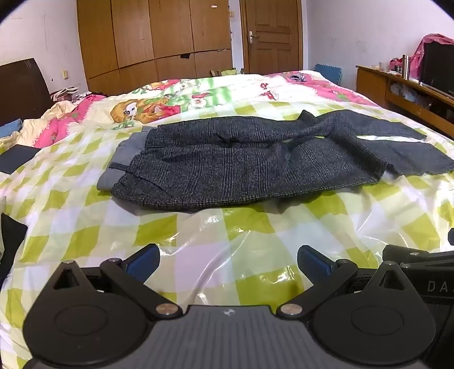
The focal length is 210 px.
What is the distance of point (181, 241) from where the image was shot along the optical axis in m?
0.21

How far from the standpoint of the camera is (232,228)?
0.23 metres

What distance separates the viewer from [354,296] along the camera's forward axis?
0.06 meters

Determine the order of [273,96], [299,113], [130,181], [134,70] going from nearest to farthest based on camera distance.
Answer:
[130,181] < [299,113] < [273,96] < [134,70]

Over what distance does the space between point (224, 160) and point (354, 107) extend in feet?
1.97

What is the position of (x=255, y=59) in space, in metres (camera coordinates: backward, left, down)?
(-2.380, -0.340, -1.819)

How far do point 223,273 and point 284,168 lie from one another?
23.1 centimetres

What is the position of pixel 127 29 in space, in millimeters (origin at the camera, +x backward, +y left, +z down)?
(-1480, 1040, -1721)

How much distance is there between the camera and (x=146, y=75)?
1843mm

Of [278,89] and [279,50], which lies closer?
[278,89]

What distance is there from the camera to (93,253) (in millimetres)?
206

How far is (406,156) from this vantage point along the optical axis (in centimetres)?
35.1

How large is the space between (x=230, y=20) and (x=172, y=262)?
2.91 metres

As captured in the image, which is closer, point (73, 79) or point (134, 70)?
point (73, 79)

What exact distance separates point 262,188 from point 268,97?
0.50 meters

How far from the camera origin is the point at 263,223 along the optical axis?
0.24 m

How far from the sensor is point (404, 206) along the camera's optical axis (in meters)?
0.22
